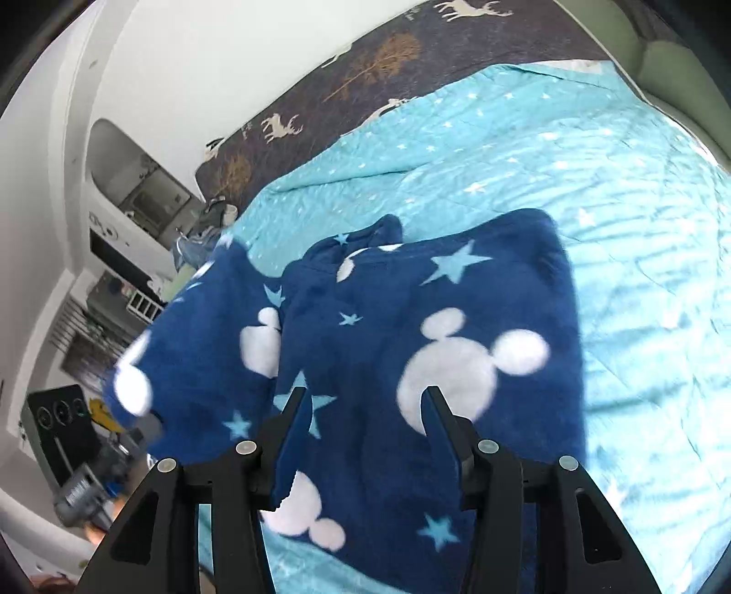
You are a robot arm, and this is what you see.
<question>how far away is the spot at pixel column 299, row 217 from the camera in this shot
A. 53.4 centimeters B. 84.9 centimeters C. 135.0 centimeters D. 214.8 centimeters</question>
<answer>B</answer>
<question>is the camera less than 70 centimeters away from the spot at pixel column 274, row 197
A. No B. Yes</question>
<answer>A</answer>
<question>What's the camera's distance to the spot at pixel column 258, row 196?
A. 74.7 centimeters B. 158.6 centimeters C. 108.9 centimeters D. 51.3 centimeters</question>
<answer>C</answer>
<question>Is distance camera to the spot at pixel column 421, row 88 smaller than 30 centimeters?
A. Yes B. No</question>
<answer>B</answer>
<question>Using depth, how far is the spot at pixel column 258, row 196 from the spot at pixel column 299, row 217?
A. 29.2 centimeters B. 58.7 centimeters C. 41.4 centimeters</question>
<answer>C</answer>
<question>Farther one, the spot at pixel column 143, row 280 or the spot at pixel column 205, row 161?
A. the spot at pixel column 143, row 280 B. the spot at pixel column 205, row 161</question>
<answer>A</answer>
